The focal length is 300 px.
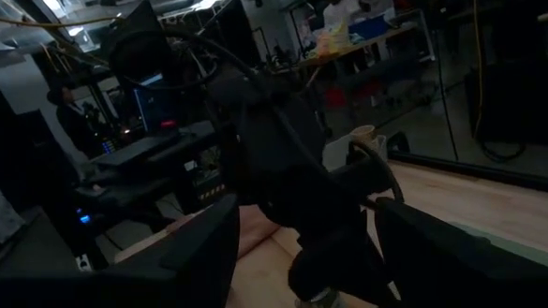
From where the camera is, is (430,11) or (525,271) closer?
(525,271)

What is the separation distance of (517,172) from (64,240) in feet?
2.938

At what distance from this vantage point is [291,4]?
16.127 ft

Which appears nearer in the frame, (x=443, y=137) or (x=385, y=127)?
(x=443, y=137)

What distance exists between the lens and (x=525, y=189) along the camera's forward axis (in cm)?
52.5

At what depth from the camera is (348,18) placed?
329.0 cm

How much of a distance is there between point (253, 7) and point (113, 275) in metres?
5.566

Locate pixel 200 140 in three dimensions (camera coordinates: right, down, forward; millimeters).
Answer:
(-277, -50, 1168)

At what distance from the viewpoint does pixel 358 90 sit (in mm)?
3485

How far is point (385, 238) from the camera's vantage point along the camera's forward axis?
9.6cm

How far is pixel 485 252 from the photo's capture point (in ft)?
0.210

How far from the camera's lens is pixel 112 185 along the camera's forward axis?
125.6 centimetres

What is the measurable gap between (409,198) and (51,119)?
509.5 centimetres

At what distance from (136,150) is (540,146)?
2.631 metres

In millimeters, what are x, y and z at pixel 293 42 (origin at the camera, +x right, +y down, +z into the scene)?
(328, -1839, 5014)

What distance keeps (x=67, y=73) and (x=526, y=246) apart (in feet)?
16.778

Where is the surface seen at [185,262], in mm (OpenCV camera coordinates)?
(-18, 22, 62)

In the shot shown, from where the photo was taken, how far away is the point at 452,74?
3.205 meters

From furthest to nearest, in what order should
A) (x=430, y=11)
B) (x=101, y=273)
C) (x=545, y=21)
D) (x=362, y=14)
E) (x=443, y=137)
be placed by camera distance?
(x=362, y=14) → (x=430, y=11) → (x=443, y=137) → (x=545, y=21) → (x=101, y=273)

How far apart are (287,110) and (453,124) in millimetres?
3248

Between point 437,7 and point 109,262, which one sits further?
point 437,7

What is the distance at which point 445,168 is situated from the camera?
67.2 centimetres

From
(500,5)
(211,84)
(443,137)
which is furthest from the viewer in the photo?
(443,137)
